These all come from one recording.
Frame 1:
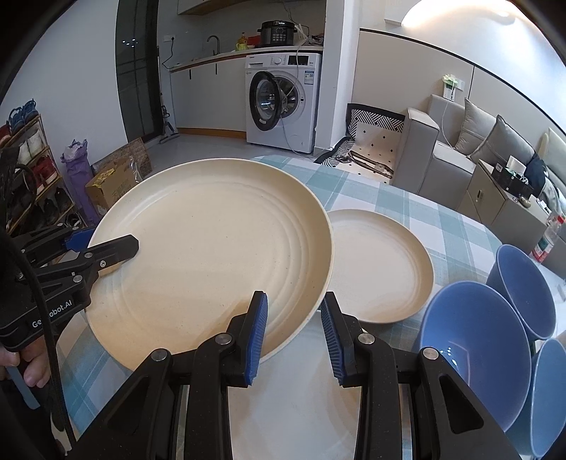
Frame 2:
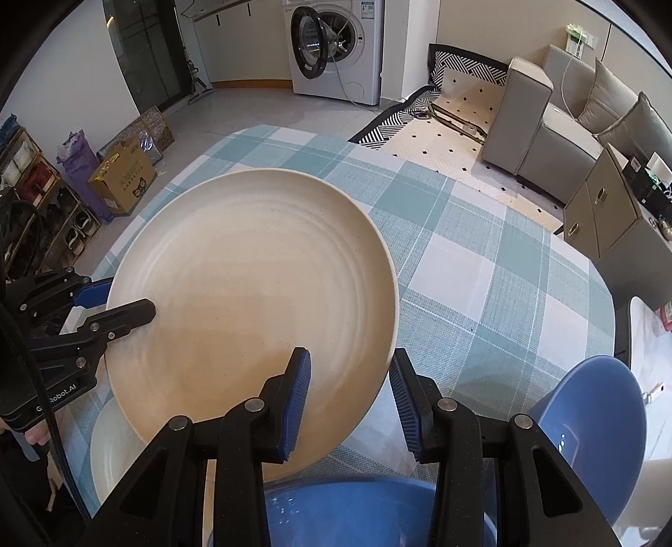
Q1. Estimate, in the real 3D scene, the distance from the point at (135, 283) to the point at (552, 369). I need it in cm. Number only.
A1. 37.6

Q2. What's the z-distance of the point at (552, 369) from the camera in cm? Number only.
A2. 17.8

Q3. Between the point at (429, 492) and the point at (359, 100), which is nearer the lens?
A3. point at (429, 492)

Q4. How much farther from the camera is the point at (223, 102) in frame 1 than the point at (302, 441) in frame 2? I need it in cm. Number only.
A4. 155.4

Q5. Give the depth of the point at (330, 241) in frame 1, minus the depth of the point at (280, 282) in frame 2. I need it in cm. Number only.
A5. -2.2

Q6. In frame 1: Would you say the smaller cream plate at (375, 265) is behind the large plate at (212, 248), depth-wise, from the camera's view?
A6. yes

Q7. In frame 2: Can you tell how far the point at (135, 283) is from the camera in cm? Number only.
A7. 15.5

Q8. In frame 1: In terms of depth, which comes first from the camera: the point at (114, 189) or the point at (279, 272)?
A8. point at (279, 272)

